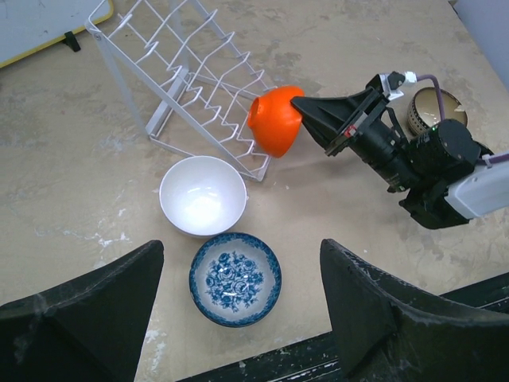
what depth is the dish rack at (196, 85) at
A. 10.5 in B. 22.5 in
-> B
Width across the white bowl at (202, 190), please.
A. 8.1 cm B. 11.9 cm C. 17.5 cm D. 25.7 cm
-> B
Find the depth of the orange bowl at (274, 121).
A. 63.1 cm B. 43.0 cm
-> B
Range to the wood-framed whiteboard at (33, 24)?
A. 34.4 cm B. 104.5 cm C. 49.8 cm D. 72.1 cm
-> C
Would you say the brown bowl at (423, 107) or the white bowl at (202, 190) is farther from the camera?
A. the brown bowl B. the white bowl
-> A
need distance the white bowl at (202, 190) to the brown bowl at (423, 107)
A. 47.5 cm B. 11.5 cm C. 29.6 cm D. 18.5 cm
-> A
